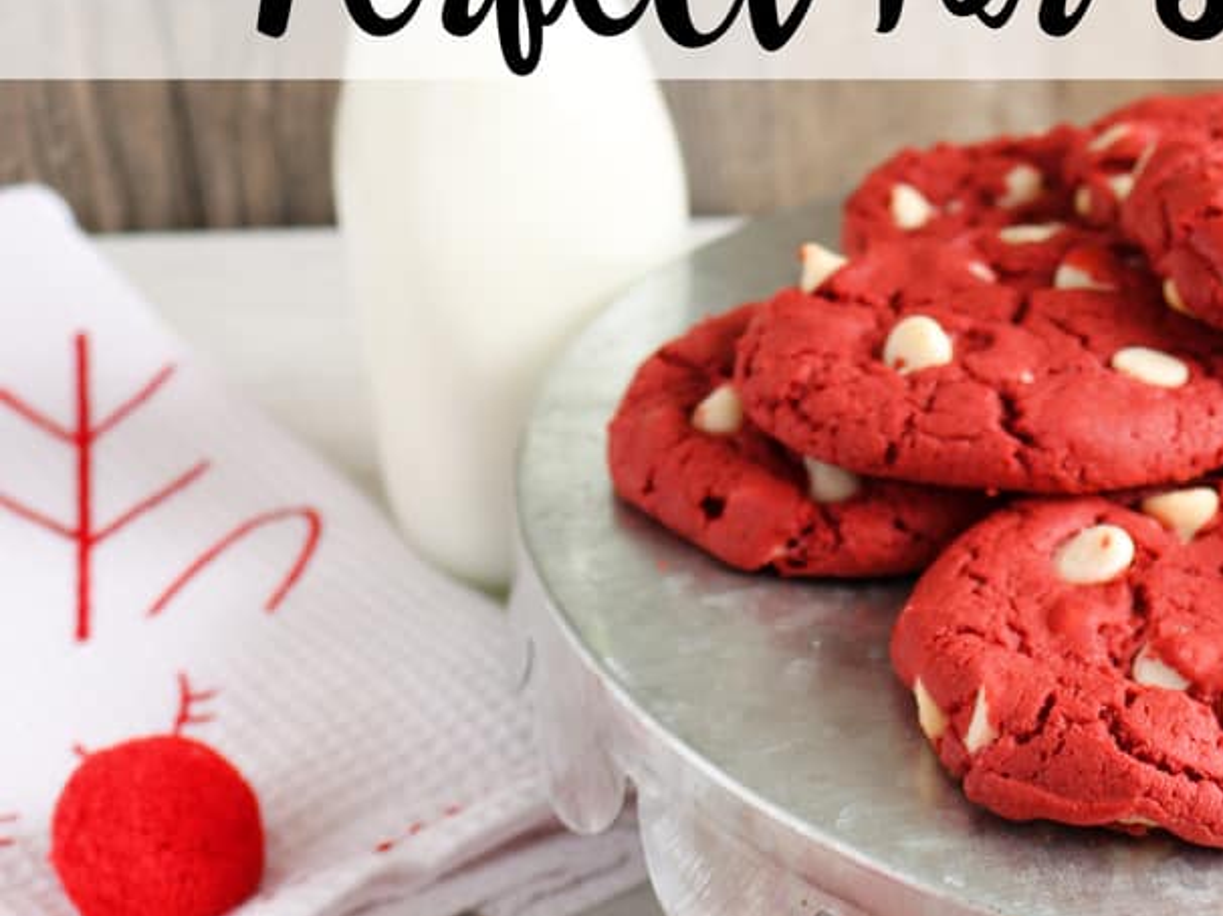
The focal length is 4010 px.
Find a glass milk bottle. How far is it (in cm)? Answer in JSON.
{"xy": [493, 261], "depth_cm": 60.1}
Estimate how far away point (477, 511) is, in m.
0.63
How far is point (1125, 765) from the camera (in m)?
0.48
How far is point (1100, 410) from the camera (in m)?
0.51
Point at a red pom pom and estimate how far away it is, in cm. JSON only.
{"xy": [158, 836], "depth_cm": 56.3}
